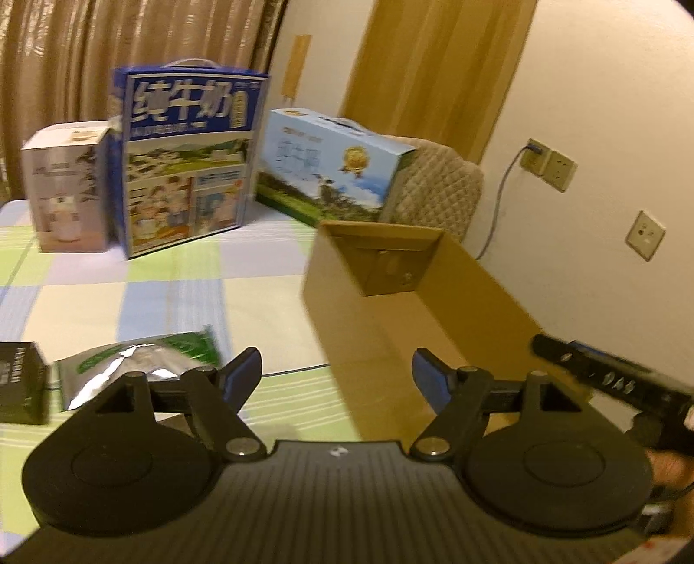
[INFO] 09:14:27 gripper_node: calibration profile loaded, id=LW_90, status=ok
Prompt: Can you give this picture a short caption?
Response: Boxes on a checked tablecloth

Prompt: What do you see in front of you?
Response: I see a table with a pastel checked cloth holding an open brown cardboard box, several printed cartons and a shiny green and silver packet, with my dark gripper in the foreground.

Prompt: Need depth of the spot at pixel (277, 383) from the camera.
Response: 34.3 cm

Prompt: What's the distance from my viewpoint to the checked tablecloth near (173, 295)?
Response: 39.7 cm

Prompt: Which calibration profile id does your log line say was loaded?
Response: The log says profile LW_90 was loaded.

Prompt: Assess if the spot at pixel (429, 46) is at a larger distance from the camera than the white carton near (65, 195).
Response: yes

